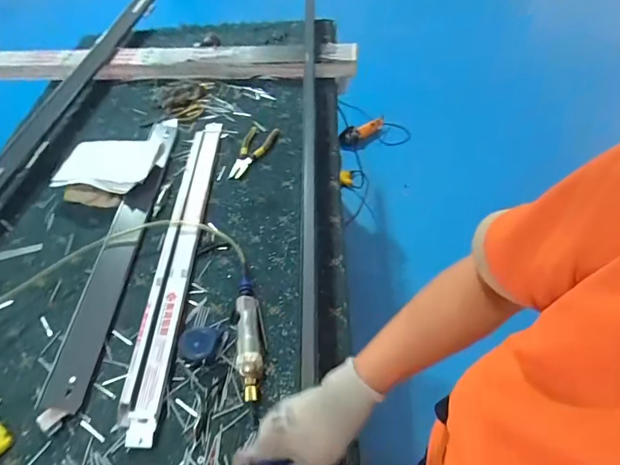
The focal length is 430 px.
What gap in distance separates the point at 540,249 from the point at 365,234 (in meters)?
1.707

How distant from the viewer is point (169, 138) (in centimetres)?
106.1

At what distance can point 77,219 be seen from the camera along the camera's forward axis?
0.900m

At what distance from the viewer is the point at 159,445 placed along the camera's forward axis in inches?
24.16

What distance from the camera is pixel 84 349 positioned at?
0.690 meters

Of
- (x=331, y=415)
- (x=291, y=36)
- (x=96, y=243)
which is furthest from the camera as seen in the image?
(x=291, y=36)

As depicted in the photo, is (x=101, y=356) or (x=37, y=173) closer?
(x=101, y=356)

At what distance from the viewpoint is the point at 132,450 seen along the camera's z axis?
0.601 metres

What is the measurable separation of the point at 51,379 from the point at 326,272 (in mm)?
503

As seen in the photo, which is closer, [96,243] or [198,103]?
[96,243]

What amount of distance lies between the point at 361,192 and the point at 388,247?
303 mm

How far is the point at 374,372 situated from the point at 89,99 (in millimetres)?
1195

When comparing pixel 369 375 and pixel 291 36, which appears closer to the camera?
pixel 369 375

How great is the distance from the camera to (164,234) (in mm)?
885

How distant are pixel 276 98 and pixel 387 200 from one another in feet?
3.600

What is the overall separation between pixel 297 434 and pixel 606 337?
282 millimetres

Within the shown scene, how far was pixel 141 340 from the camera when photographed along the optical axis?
683mm

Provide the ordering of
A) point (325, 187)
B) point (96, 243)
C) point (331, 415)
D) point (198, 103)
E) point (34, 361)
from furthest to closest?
point (198, 103), point (325, 187), point (96, 243), point (34, 361), point (331, 415)

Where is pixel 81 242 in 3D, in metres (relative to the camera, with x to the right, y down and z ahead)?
(-0.488, 0.021, 0.866)

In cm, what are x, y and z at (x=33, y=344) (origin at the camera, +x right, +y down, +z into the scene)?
(-49.6, 20.0, 71.4)

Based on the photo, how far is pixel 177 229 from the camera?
84.5cm

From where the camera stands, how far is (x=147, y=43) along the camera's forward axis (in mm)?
1450

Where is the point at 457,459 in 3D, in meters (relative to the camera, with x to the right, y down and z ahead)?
(0.114, 0.178, 0.344)
